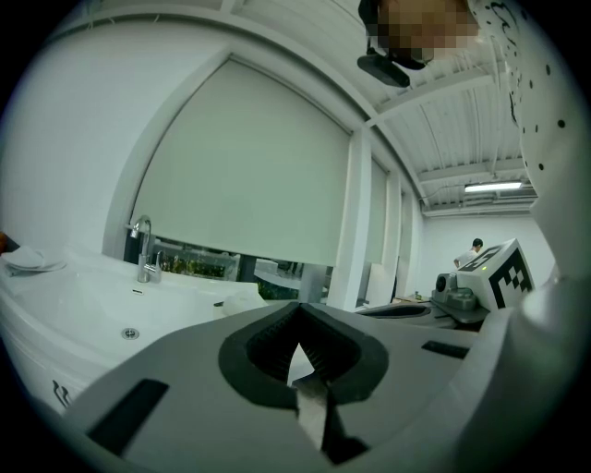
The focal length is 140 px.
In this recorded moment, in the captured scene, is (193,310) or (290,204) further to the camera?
(290,204)

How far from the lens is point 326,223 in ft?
3.96

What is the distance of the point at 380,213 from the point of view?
6.066 ft

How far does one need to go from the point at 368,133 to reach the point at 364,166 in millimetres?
610

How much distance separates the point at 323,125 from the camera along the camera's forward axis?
120.8cm

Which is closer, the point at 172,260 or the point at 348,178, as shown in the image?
the point at 172,260

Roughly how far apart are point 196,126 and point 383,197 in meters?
2.36

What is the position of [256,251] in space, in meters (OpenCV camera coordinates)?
(-0.265, 0.109, 0.868)

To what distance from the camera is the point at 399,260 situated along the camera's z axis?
2.37 meters

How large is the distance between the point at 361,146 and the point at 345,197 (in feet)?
2.13

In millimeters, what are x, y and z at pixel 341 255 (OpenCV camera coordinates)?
(412, 196, 1277)

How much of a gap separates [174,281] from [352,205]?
4.715ft

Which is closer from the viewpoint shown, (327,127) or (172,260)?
(172,260)

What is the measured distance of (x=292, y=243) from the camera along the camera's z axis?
101.5 cm

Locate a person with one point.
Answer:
(476, 247)

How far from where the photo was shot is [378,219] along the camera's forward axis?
1.79 metres

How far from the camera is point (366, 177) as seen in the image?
52.37 inches

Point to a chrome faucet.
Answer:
(142,247)

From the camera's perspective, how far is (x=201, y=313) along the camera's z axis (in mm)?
372
